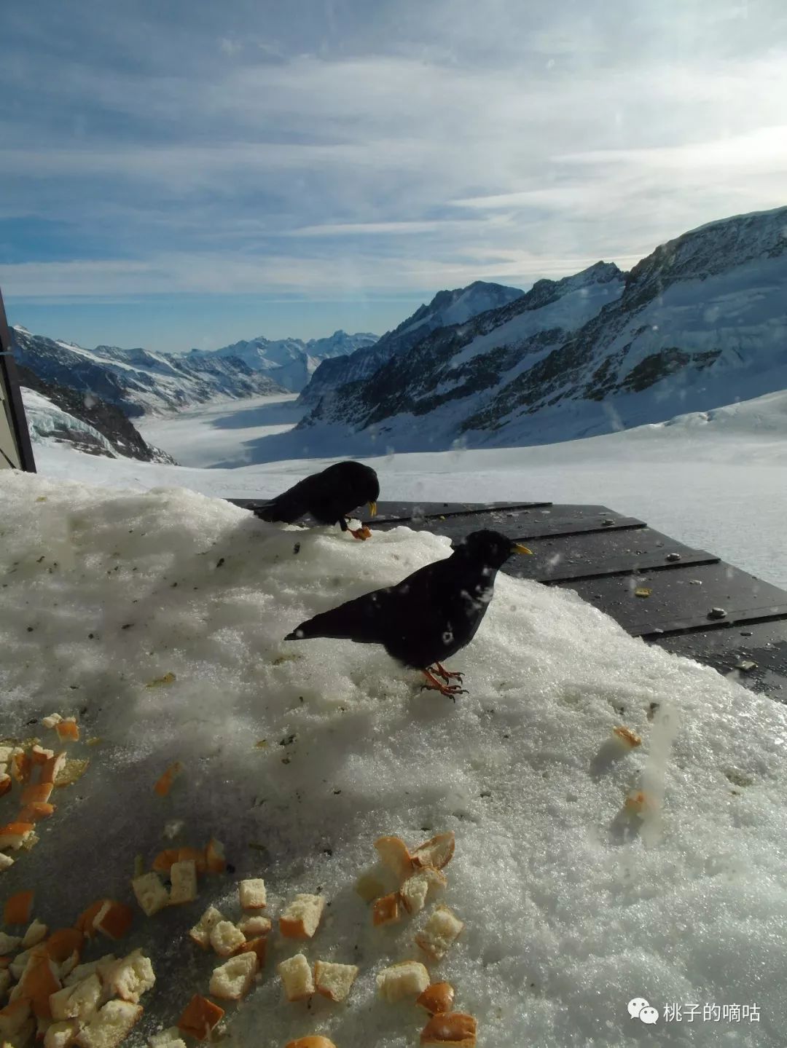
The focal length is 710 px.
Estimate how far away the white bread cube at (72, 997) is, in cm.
51.3
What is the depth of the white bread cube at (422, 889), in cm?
56.5
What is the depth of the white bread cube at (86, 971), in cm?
53.3
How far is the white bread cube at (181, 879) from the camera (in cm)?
58.4
